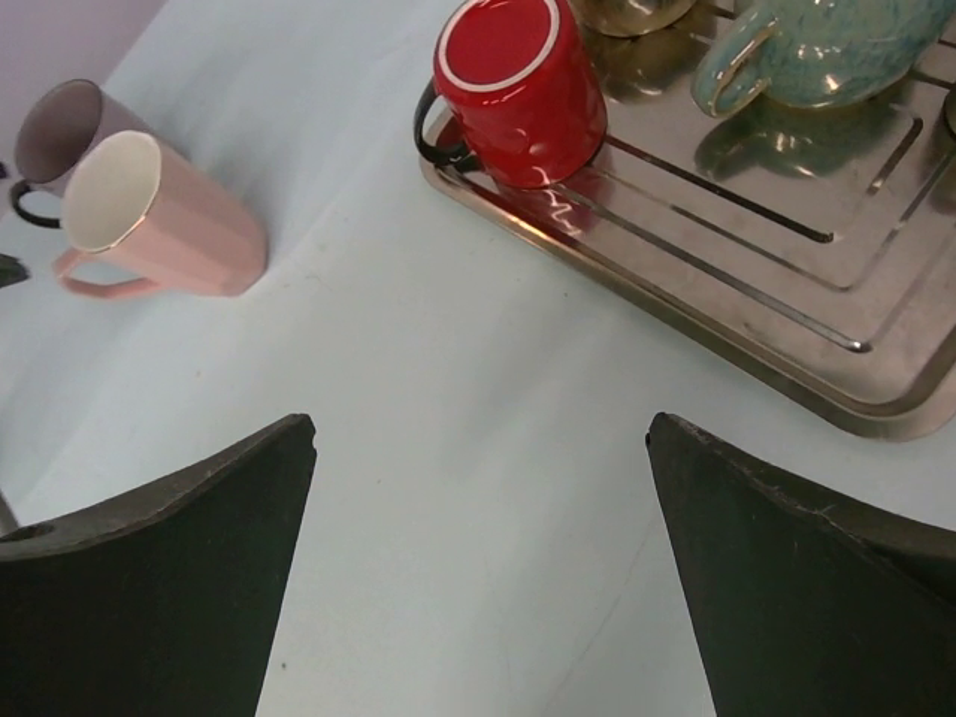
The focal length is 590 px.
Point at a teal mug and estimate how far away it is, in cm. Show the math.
Position in the image: (808, 53)
Edges: (704, 58), (917, 58)
Size in pixels = 917 - 704 = 213 px
True size ≈ 10.1 cm
Distance = focal length × true size / size in pixels = 590 × 10.1 / 213 = 28.0 cm
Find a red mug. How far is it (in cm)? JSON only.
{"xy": [516, 81], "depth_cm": 30.2}
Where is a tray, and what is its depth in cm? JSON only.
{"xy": [784, 235], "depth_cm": 32.0}
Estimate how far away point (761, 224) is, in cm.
32.6
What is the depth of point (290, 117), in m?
0.478
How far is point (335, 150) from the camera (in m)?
0.451
